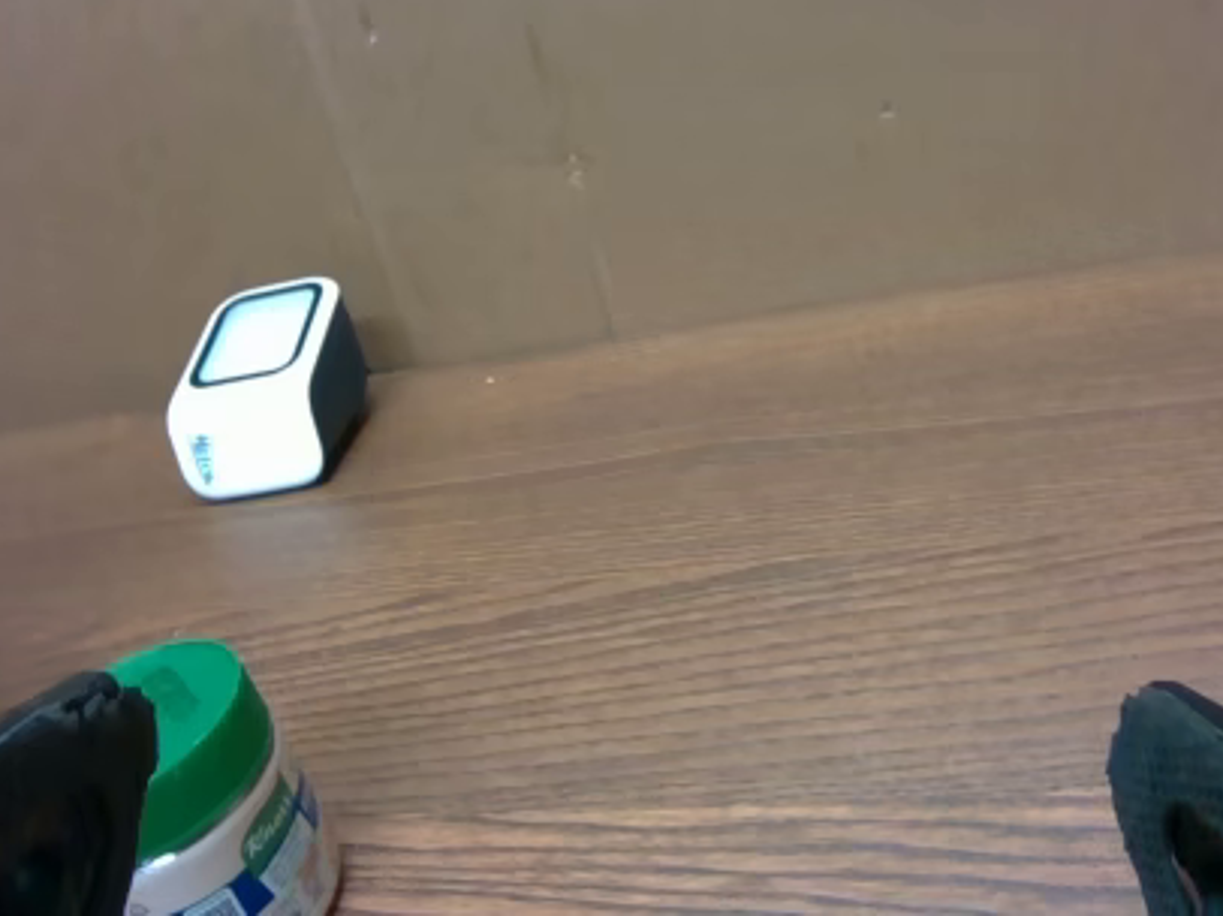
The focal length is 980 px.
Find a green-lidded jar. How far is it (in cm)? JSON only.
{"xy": [233, 851], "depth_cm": 26.4}
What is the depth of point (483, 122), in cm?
60.9
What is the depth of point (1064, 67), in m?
0.539
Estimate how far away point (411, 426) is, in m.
0.612
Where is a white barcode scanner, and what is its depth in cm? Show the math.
Pixel: (269, 402)
Edge pixels: (171, 409), (366, 370)
Span in the image = sqrt((366 - 171)^2 + (409 - 370)^2) = 199 px
Physical span ≈ 11.8 cm
Distance from the camera = focal length * physical span / span in the image = 980 * 11.8 / 199 = 58.1 cm
